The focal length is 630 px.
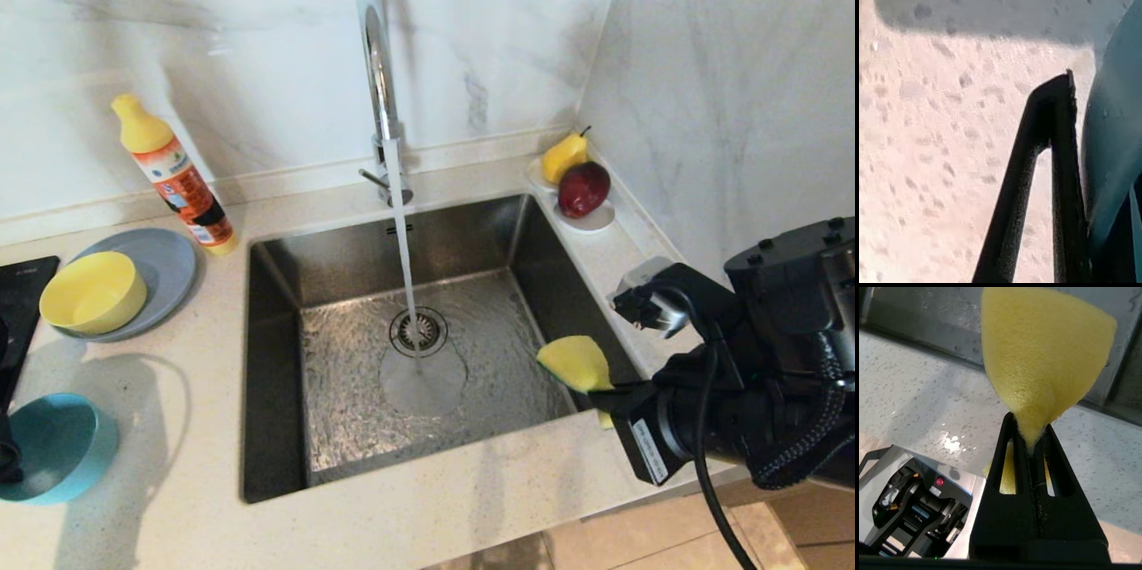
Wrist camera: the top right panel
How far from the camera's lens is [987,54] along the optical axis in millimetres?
136

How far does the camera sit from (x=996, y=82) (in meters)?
0.14

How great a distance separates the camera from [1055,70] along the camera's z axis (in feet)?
0.45

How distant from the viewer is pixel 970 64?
0.453ft

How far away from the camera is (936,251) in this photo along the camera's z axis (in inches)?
6.93

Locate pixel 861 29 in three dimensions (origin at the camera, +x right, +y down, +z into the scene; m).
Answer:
(-0.029, -0.024, 0.135)

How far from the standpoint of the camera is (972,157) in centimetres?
15.5

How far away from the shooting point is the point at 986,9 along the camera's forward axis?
12.9 cm

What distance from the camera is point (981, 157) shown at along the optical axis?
0.506 ft

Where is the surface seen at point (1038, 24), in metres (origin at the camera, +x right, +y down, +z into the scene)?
(0.008, -0.024, 0.130)

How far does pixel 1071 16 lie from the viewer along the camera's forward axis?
128mm
